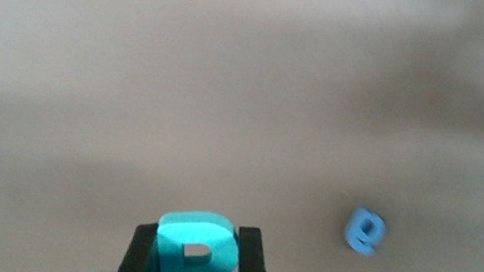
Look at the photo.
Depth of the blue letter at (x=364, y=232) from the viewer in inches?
approximately 15.1 inches
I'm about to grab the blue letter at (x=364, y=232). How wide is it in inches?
approximately 1.2 inches
